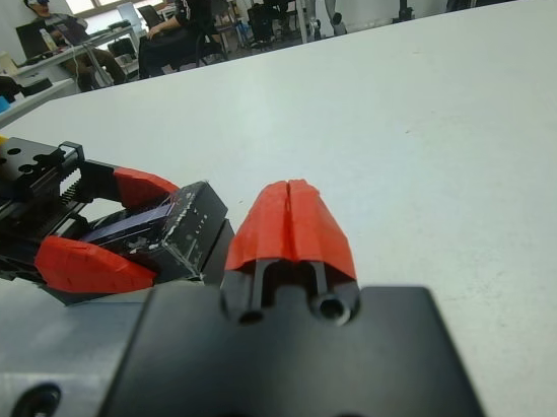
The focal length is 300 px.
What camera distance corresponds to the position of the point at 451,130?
207mm

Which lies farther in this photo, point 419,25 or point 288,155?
point 419,25

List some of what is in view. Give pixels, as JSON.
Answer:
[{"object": "dark end wall", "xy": [193, 230]}]

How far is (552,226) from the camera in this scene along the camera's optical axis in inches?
5.20

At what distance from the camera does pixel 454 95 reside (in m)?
0.241

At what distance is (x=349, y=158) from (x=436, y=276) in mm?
107

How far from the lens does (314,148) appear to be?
0.235 metres

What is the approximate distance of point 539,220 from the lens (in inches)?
5.36

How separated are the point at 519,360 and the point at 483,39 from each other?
341 mm

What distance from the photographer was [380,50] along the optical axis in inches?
14.35

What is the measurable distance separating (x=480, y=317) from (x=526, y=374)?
0.022 meters

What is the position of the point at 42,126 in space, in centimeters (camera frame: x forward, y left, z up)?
(50.8, 38.9, 13.5)

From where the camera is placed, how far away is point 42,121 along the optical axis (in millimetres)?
535

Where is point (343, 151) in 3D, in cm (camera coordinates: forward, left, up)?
(22.2, -4.8, 4.2)

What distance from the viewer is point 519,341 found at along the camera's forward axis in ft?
0.335

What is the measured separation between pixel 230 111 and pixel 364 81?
0.477 feet

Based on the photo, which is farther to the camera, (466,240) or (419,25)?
(419,25)
